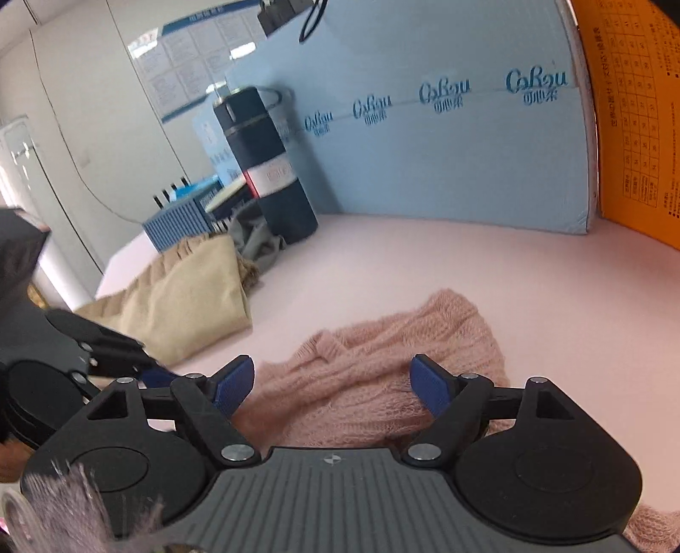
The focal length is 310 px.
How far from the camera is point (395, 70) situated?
0.243m

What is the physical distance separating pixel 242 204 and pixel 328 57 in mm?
285

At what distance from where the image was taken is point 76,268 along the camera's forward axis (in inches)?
60.76

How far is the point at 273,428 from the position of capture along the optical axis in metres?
0.147

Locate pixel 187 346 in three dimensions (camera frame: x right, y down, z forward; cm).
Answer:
(-15.4, 6.6, 30.9)

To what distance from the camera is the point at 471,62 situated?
19.4cm

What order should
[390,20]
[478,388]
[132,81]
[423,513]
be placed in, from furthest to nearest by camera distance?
[132,81] → [390,20] → [478,388] → [423,513]

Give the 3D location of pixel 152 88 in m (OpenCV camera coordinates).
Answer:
(-1.357, -1.489, 1.775)

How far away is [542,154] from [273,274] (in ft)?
1.061

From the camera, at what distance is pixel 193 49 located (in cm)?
180.3

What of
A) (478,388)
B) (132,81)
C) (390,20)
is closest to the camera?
(478,388)

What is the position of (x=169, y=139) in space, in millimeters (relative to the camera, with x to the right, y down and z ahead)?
(-1232, -1100, 1995)

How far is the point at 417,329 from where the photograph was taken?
162 mm

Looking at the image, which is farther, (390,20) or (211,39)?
(211,39)

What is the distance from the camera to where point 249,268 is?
36.3cm

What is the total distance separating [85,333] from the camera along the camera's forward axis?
0.476 feet

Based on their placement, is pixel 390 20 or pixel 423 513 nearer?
pixel 423 513

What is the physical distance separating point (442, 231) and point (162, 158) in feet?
7.727

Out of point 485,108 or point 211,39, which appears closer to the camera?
point 485,108

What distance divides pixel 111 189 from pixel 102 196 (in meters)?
0.093

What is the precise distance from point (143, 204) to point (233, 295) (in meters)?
2.195

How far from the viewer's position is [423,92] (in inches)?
9.57

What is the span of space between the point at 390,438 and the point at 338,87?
32.8 cm
